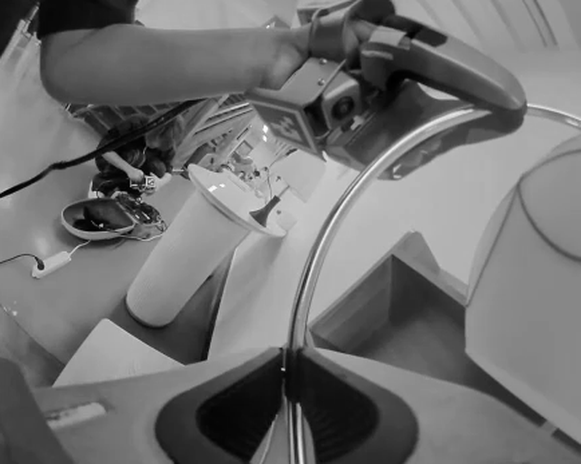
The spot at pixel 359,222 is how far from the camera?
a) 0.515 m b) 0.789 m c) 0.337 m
b)
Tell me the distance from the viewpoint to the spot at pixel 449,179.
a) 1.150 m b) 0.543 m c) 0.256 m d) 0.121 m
b)
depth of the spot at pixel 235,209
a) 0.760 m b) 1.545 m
a)
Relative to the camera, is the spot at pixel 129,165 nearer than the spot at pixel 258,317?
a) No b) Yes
a)
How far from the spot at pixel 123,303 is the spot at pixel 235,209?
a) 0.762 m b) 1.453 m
a)
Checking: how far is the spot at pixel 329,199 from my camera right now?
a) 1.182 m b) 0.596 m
a)
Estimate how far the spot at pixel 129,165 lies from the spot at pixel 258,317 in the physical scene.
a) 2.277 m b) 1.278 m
b)
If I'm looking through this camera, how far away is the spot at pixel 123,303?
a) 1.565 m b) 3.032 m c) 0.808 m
c)
